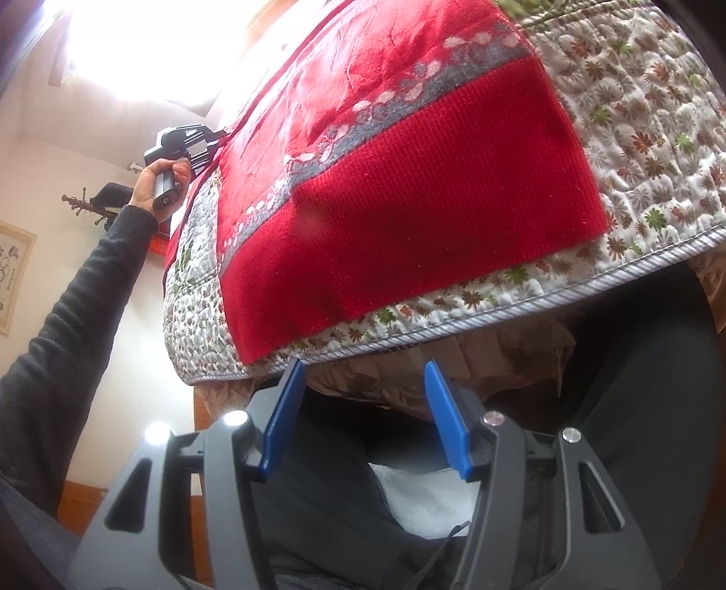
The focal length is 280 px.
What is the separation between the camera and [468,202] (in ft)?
0.48

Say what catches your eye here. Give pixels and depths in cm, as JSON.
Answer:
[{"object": "red ribbed knit sweater", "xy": [409, 191], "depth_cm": 15.7}]

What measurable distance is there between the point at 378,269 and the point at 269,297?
0.11 m

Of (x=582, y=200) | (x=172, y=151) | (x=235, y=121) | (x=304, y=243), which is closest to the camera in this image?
(x=582, y=200)

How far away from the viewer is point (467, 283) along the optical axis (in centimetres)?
17.2

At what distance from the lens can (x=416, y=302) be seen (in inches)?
7.65

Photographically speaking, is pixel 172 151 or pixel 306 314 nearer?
pixel 306 314

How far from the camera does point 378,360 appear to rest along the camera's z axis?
0.30m

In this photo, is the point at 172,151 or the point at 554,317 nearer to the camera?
the point at 554,317

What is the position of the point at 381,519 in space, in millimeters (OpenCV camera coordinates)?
(17, 239, 230)

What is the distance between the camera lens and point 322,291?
213 mm

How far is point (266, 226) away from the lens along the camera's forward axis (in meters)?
0.23

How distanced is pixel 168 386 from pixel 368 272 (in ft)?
7.71

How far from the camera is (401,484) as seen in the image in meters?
0.26

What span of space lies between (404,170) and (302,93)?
14.6 centimetres

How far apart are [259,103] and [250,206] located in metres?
0.23

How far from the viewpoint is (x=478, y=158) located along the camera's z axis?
0.13 metres

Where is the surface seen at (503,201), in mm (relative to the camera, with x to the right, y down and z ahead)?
(77, -54, 136)
